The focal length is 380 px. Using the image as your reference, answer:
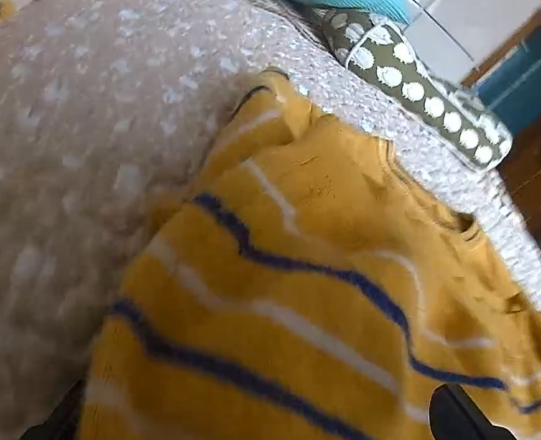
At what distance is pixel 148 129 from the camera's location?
0.590ft

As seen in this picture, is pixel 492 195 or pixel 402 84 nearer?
pixel 402 84

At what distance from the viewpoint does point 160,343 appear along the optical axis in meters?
0.09

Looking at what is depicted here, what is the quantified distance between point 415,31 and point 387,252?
6.699ft

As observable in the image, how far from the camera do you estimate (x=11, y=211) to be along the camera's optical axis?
0.11 metres

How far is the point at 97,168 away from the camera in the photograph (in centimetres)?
14.4

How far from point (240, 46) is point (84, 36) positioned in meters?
0.16

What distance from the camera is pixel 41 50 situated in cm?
17.1

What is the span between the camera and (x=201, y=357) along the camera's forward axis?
0.09 meters

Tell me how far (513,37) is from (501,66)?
1.00 metres

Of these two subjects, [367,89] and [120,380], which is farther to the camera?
[367,89]

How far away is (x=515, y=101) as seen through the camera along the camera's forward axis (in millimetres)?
2641

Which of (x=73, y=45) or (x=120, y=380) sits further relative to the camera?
(x=73, y=45)

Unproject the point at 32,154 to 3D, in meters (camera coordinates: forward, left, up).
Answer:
(0.127, 0.092, 0.029)

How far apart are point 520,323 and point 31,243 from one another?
35.2cm

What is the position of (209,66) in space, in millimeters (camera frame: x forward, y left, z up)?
(266, 44, 114)

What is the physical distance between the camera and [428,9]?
1652mm
